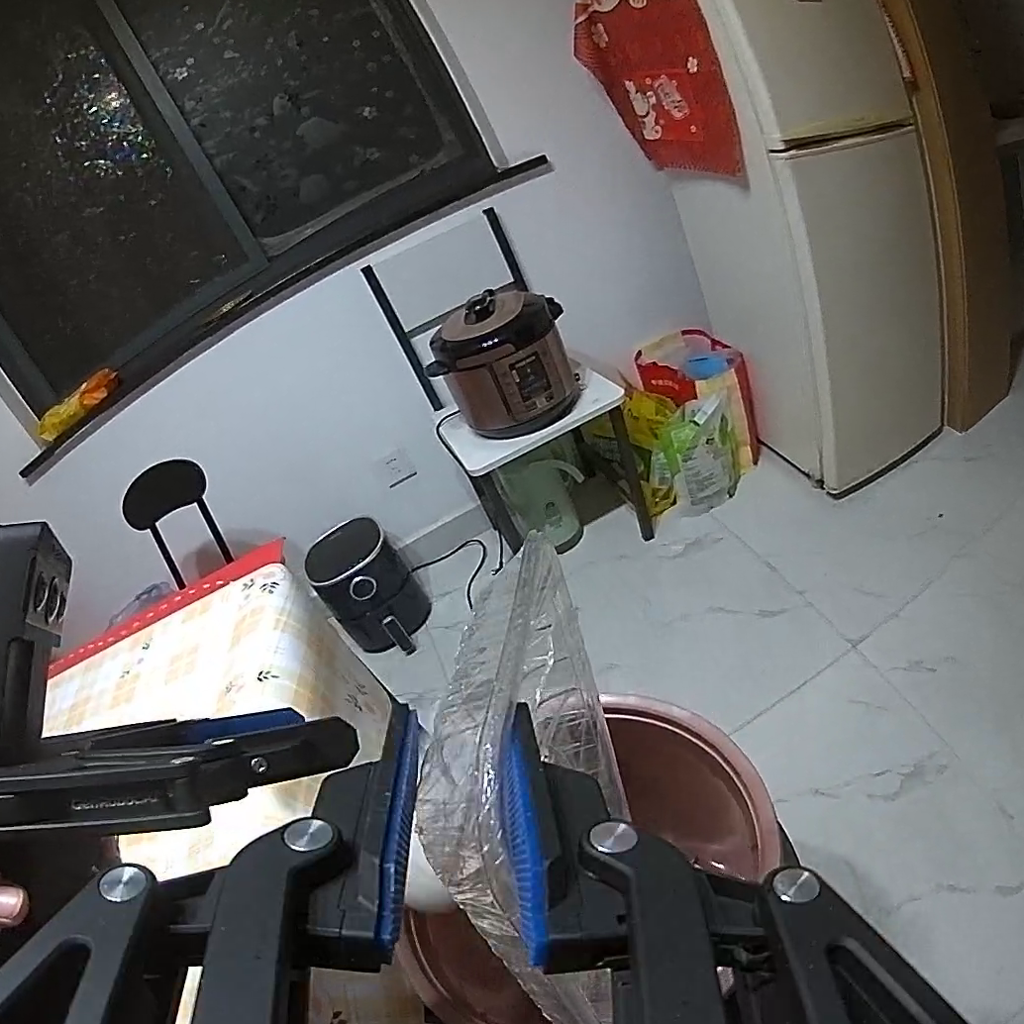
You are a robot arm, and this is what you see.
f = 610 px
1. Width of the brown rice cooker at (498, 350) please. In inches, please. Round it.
~10 in
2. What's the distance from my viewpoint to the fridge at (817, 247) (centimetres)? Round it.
~92 cm
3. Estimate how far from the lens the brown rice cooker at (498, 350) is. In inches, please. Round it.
~45 in
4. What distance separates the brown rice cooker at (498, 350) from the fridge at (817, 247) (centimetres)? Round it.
~69 cm
